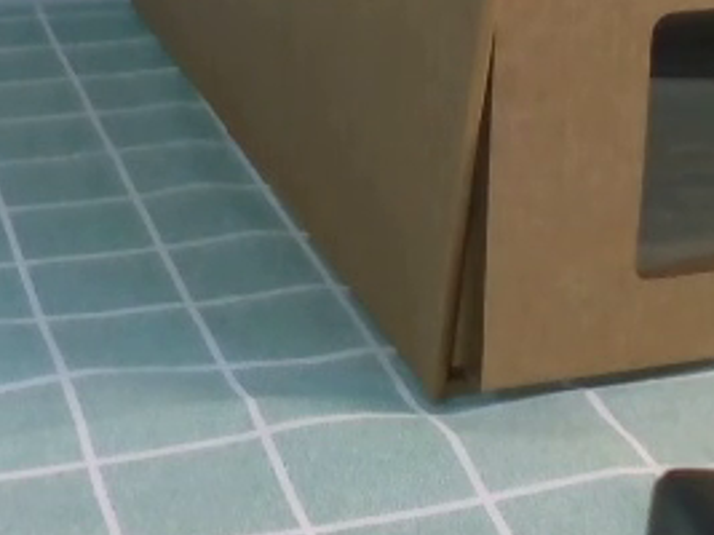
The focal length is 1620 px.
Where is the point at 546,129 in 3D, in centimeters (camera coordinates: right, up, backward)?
(4.7, 3.4, -41.4)

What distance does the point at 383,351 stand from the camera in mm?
465

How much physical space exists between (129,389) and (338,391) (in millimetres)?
57

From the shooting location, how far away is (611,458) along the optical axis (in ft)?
1.41

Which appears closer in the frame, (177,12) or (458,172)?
(458,172)

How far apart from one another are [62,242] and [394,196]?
117mm

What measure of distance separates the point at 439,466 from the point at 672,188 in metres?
0.10

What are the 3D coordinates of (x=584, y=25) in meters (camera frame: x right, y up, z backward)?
(0.055, 0.059, -0.405)

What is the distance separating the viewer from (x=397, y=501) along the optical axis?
0.41 m

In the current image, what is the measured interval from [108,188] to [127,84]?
0.09 metres

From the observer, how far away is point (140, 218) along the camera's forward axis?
52.6 centimetres

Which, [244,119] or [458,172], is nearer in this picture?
[458,172]

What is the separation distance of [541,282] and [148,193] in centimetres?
16.2

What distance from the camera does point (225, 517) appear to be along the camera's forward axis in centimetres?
39.6

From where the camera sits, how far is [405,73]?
0.44 metres

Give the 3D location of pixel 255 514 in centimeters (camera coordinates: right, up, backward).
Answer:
(-2.5, -6.1, -39.8)

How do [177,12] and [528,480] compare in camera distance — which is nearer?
[528,480]

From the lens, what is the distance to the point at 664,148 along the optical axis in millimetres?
435

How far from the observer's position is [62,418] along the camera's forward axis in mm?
425

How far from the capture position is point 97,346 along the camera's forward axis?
0.46 meters

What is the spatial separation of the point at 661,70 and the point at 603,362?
81 millimetres
